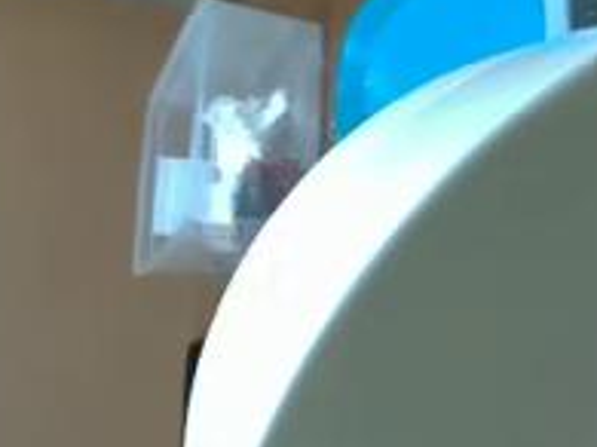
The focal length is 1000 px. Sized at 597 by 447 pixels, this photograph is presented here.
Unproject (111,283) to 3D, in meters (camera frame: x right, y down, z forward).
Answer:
(-0.218, 0.069, 1.139)

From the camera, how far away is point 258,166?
793mm

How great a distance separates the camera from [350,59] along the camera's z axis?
0.66 m

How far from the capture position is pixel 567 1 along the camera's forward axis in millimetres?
225

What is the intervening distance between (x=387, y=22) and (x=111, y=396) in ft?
2.16

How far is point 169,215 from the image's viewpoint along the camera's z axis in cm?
99.1

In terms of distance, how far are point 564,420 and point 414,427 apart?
0.02 meters

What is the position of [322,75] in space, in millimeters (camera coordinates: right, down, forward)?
(17, -115, 767)

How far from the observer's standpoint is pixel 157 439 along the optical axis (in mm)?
1144

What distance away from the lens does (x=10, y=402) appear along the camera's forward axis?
1.10 metres

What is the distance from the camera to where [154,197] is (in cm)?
100.0

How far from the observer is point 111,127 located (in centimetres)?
114.9

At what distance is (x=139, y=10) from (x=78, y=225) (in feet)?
0.88

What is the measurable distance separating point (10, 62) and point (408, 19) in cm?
66.2

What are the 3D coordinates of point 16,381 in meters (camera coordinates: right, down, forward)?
(-0.319, 0.178, 1.105)

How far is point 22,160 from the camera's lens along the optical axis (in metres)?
1.12
